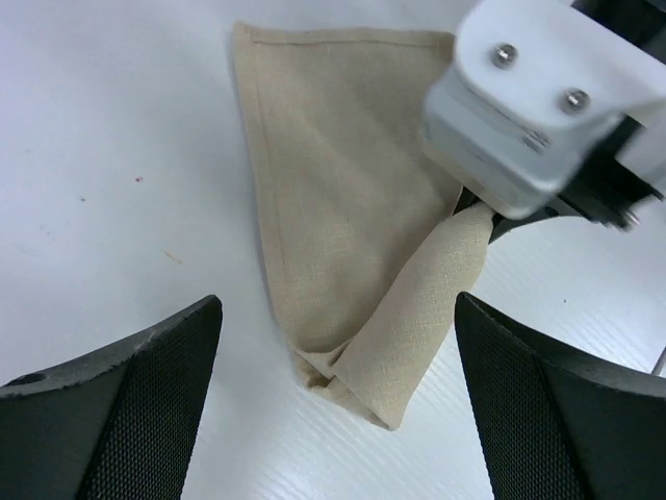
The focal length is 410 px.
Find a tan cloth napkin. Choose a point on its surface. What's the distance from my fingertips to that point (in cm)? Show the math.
Where the fingertips would meet: at (334, 302), depth ≈ 14.9 cm
Tan cloth napkin: at (368, 255), depth ≈ 25.1 cm
Ahead = object depth − fingertip depth = 25.1 − 14.9 = 10.2 cm
Right of the fingertips ≈ 2.0 cm
Down from the fingertips ≈ -1.6 cm
Total distance = √(ahead² + right² + down²) = √(10.2² + 2.0² + (-1.6)²) = 10.5 cm
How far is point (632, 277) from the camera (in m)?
0.311
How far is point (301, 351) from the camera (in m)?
0.230
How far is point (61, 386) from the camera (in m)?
0.072
